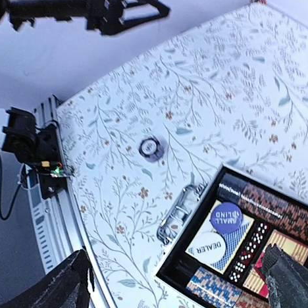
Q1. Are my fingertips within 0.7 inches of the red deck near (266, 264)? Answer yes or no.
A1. No

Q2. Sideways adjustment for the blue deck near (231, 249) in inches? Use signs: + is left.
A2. -3.2

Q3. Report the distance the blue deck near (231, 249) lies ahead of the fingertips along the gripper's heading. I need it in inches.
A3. 5.4

